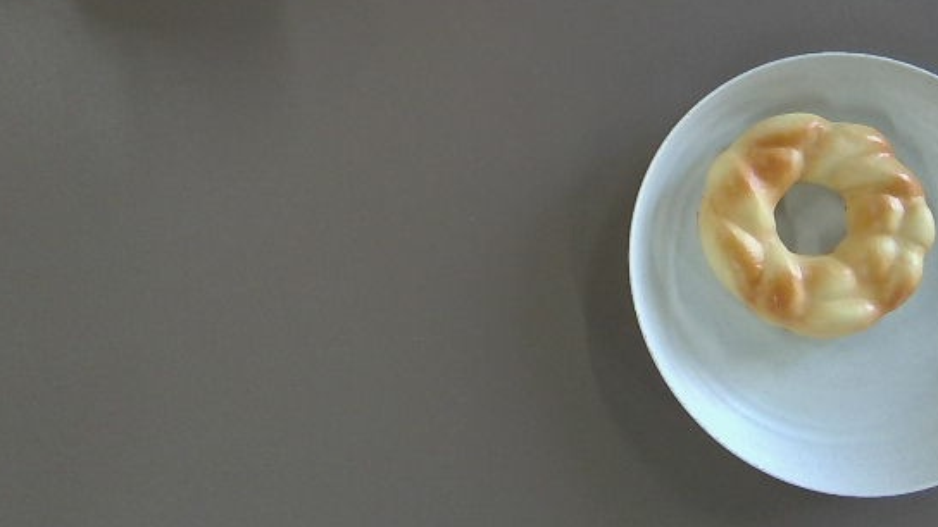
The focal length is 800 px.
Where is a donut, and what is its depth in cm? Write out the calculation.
Pixel: (819, 297)
Edge pixels: (743, 133), (884, 313)
Size in the image = √((884 - 743)² + (313 - 133)²) = 229 px
Real size ≈ 10.1 cm
Depth = focal length · real size / size in the image = 800 · 10.1 / 229 = 35.3 cm
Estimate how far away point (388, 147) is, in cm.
40.6
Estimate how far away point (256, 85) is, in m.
0.41
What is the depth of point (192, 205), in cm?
40.5
